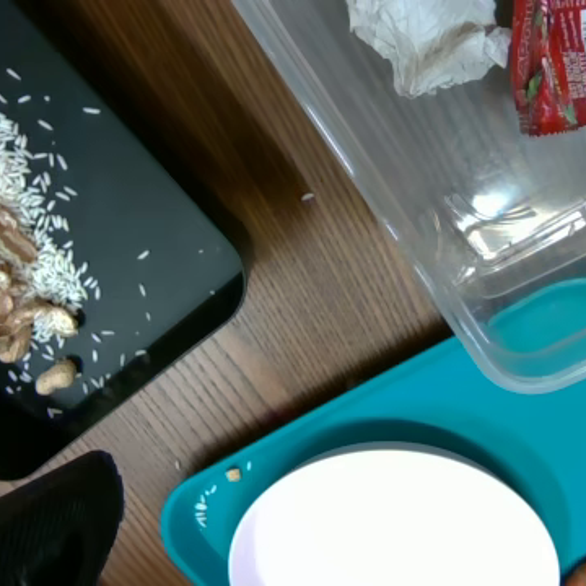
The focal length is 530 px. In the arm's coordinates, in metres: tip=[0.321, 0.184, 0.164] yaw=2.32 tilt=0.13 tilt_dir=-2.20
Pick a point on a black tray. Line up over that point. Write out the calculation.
Black tray: at (132, 214)
Where the gripper would land: (382, 248)
Offset right in the image ≈ -0.120 m
Offset up in the image ≈ 0.016 m
Image right, in the arm's axes = (cos(yaw), sin(yaw)) = (cos(2.32), sin(2.32)) = (-0.681, 0.732)
Image up, in the arm's axes = (-sin(yaw), cos(yaw)) = (-0.732, -0.681)
Move = offset right × image right + offset up × image up = -0.120 × (-0.681, 0.732) + 0.016 × (-0.732, -0.681) = (0.070, -0.099) m
New position = tip + move = (0.321, 0.184) + (0.070, -0.099) = (0.391, 0.085) m
Distance to move = √(0.070² + (-0.099)²) = 0.121 m
Lined up already (within 0.02 m)? 0.121 ≥ 0.02, so no
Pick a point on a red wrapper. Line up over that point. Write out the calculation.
Red wrapper: at (570, 49)
Where the gripper would land: (382, 248)
Offset right in the image ≈ 0.070 m
Offset up in the image ≈ 0.086 m
Image right, in the arm's axes = (cos(yaw), sin(yaw)) = (cos(2.32), sin(2.32)) = (-0.681, 0.732)
Image up, in the arm's axes = (-sin(yaw), cos(yaw)) = (-0.732, -0.681)
Move = offset right × image right + offset up × image up = 0.070 × (-0.681, 0.732) + 0.086 × (-0.732, -0.681) = (-0.111, -0.007) m
New position = tip + move = (0.321, 0.184) + (-0.111, -0.007) = (0.210, 0.177) m
Distance to move = √((-0.111)² + (-0.007)²) = 0.111 m
Lined up already (within 0.02 m)? 0.111 ≥ 0.02, so no
